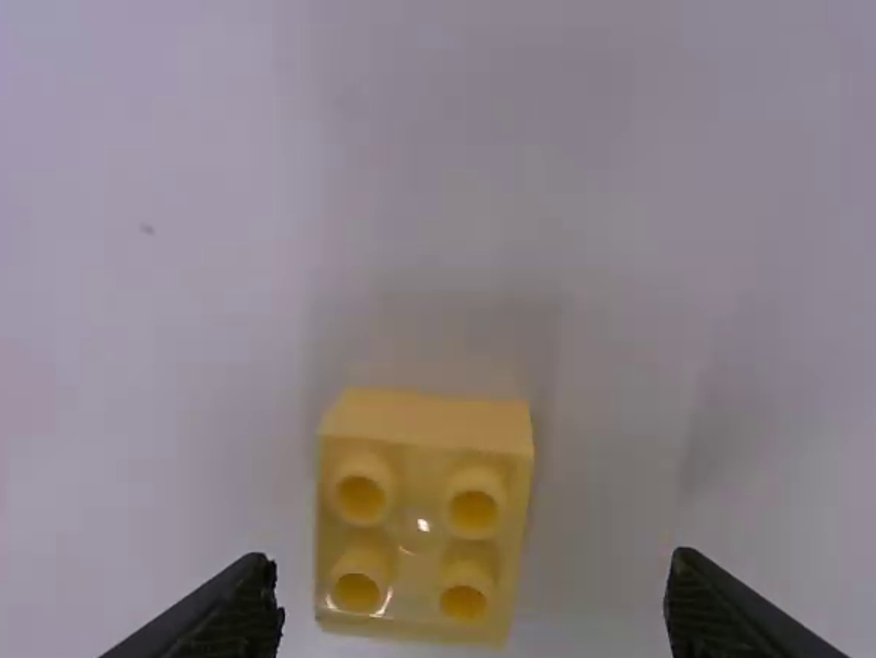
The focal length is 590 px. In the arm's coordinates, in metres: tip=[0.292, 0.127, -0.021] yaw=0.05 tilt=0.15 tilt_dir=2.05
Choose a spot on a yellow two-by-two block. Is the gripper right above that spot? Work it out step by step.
Yellow two-by-two block: pixel (422, 521)
Going straight down, the gripper lands at: (472, 586)
Error right in the picture ≈ -0.007 m
Error up in the picture ≈ 0.014 m
Picture right, in the arm's axes = (cos(yaw), sin(yaw)) = (cos(0.05), sin(0.05)) = (0.999, 0.050)
Picture up, in the arm's axes = (-sin(yaw), cos(yaw)) = (-0.050, 0.999)
Move = error right × picture right + error up × picture up = -0.007 × (0.999, 0.050) + 0.014 × (-0.050, 0.999) = (-0.008, 0.014) m
Goal = tip + move = (0.292, 0.127) + (-0.008, 0.014) = (0.284, 0.141) m
Distance to move = √((-0.008)² + 0.014²) = 0.016 m
Lined up (within 0.02 m)? 0.016 < 0.02, so yes
